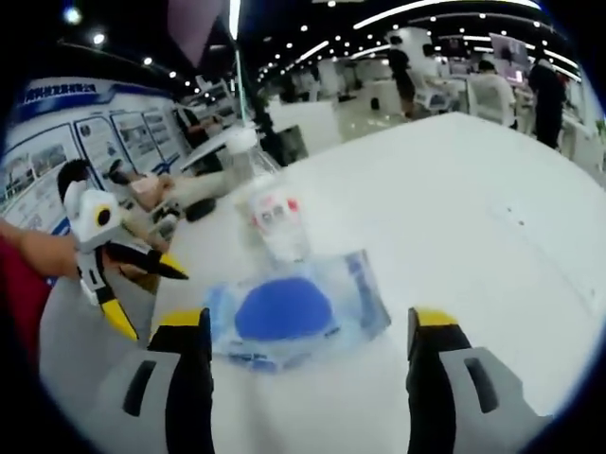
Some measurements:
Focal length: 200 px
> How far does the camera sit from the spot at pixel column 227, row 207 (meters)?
0.468 m
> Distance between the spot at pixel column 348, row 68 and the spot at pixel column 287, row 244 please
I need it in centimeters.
543.2 cm
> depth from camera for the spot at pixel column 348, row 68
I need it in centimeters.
387.1 cm
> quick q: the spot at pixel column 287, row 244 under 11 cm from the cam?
no
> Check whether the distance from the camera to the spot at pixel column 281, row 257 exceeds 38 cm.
no
